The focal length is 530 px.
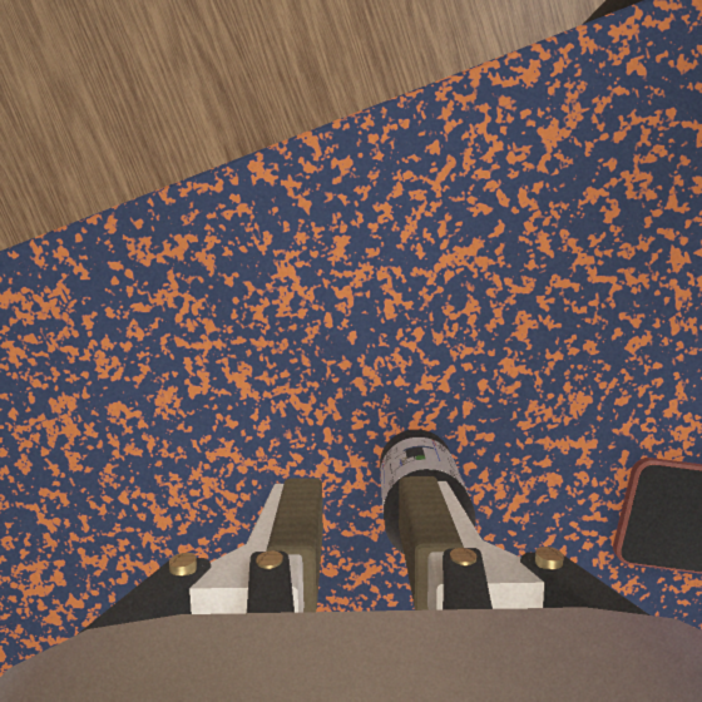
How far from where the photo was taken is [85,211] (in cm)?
100.5

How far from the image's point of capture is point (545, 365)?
1.057 feet

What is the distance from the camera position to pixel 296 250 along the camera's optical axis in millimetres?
313

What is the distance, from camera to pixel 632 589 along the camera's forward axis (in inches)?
13.73

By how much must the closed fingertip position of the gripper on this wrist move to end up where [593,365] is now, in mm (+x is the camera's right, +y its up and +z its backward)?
(145, 29, -191)

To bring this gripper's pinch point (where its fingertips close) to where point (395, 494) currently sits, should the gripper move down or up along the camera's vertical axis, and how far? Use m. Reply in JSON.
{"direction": "down", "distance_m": 0.033}

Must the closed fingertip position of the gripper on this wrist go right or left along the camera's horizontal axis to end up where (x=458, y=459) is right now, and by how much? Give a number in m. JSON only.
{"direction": "right", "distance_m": 0.065}

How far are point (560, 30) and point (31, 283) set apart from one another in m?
0.978

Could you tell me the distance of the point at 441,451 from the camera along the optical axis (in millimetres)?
302

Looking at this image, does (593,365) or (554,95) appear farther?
(593,365)

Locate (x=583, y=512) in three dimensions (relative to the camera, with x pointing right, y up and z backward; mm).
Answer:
(149, -103, -339)

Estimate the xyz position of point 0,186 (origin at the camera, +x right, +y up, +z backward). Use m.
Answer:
(-0.662, 0.311, -1.000)

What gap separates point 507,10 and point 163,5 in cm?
60.4

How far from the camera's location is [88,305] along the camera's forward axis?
0.322m

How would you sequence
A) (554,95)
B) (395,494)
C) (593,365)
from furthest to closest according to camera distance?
(593,365) → (554,95) → (395,494)

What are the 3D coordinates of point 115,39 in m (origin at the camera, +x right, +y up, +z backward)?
(-0.421, 0.558, -0.948)

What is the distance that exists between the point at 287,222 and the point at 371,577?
235 millimetres

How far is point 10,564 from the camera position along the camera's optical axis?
0.356 metres

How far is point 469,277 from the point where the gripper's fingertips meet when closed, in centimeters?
21.1

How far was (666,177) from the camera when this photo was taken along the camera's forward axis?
0.301m

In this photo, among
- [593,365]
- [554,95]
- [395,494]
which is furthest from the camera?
[593,365]

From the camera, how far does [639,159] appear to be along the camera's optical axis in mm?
299

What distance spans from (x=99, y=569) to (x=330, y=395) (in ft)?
0.648

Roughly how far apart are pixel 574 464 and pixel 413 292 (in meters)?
0.150

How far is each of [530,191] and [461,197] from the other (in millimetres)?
39

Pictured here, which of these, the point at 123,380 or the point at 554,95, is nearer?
the point at 554,95
